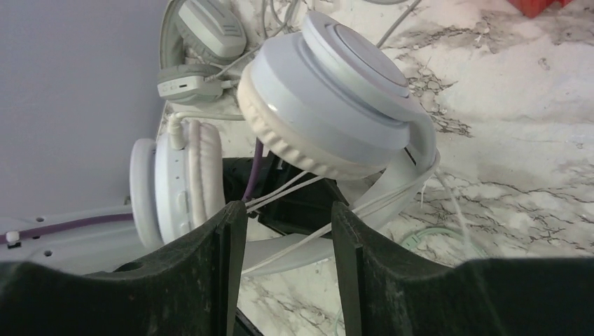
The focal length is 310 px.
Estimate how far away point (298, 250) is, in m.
0.241
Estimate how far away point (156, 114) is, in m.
0.686
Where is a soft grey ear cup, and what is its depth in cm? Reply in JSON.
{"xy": [203, 50], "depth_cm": 44.3}
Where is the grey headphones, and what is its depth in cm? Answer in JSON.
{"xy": [201, 24], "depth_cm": 42.8}
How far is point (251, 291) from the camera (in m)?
0.478
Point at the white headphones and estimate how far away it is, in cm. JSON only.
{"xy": [333, 112], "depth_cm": 11.3}
